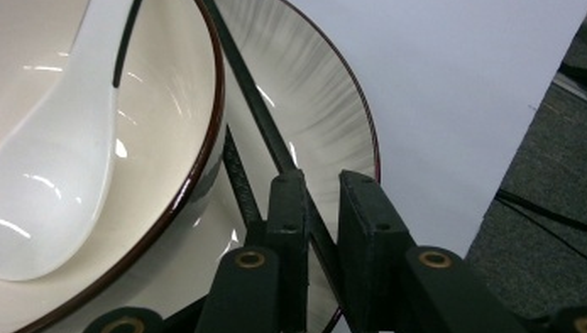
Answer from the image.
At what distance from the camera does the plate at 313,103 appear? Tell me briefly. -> 15 cm.
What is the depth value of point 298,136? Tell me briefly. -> Roughly 15 cm from the viewpoint.
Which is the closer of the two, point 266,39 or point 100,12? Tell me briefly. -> Going with point 100,12.
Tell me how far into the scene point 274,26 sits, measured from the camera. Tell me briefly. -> It's about 15 cm away.
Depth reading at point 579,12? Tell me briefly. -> Its depth is about 21 cm.
